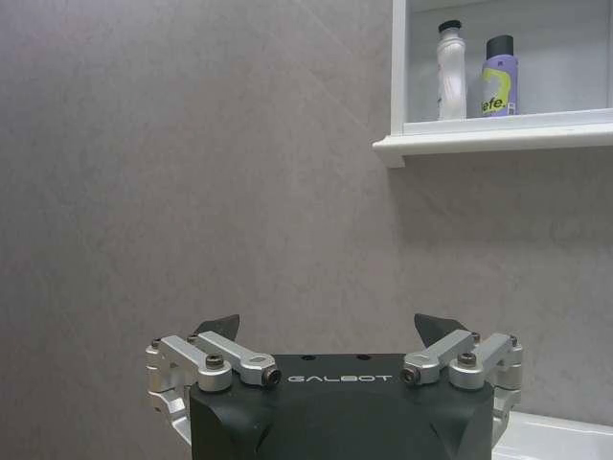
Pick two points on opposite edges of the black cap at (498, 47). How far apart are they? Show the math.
Physical size ≈ 3.2 cm
Endpoints: (487, 47), (512, 47)
Apparent size = 512 − 487 = 25 px
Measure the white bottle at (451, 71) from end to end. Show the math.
Physical size ≈ 13.8 cm
Endpoints: (450, 20), (452, 119)
Apparent size = √((452 − 450)² + (119 − 20)²) = 99 px
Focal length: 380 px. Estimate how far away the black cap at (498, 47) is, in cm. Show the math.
Distance = focal length × physical size / apparent size = 380 × 3.2 / 25 = 48.6 cm
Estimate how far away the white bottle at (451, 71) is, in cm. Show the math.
Distance = focal length × physical size / apparent size = 380 × 13.8 / 99 = 53.0 cm
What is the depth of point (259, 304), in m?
0.689
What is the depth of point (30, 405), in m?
0.897
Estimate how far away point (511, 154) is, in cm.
55.0
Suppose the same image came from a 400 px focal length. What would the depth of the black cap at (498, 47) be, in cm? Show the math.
Distance = focal length × physical size / apparent size = 400 × 3.2 / 25 = 51.2 cm
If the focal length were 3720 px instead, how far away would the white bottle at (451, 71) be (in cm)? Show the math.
Distance = focal length × physical size / apparent size = 3720 × 13.8 / 99 = 518.5 cm
